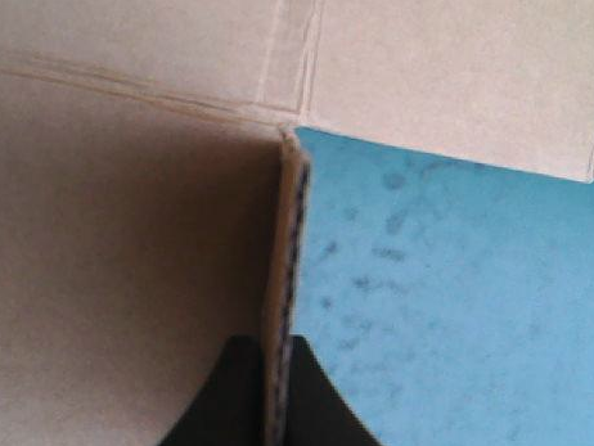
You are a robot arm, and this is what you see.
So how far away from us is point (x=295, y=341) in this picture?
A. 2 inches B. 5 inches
B
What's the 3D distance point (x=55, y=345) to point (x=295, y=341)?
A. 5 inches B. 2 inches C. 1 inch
B
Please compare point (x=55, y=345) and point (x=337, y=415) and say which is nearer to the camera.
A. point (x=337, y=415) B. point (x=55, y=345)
A
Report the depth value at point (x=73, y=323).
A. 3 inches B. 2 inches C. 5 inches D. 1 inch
C
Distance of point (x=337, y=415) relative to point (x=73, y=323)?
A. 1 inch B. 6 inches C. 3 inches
C
